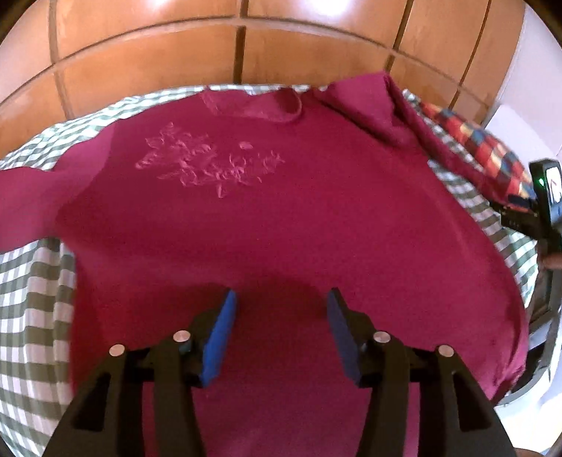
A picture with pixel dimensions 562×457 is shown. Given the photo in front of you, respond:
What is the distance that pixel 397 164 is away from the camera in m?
0.24

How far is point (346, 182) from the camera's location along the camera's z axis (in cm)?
20.2

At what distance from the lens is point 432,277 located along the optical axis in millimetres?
154

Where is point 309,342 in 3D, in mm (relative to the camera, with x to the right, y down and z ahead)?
(16, 63, 114)

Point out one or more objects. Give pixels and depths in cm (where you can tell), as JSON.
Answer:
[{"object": "maroon shirt", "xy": [279, 220], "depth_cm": 16.2}, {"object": "checked bedsheet", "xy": [24, 316]}]

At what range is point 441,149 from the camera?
0.28 meters

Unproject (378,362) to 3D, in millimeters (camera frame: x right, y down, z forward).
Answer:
(35, 47, 65)

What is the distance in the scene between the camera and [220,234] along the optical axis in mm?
146

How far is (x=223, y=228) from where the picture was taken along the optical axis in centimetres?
14.9

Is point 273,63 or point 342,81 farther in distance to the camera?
point 273,63

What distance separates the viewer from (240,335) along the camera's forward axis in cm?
11.1

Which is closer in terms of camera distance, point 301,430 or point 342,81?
point 301,430

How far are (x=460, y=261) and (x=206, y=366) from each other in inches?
9.04

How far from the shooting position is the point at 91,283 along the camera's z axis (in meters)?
0.11

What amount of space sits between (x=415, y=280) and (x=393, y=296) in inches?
1.13

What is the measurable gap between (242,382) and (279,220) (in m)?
0.11

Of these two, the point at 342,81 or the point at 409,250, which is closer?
the point at 409,250

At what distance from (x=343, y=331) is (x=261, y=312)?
51 millimetres
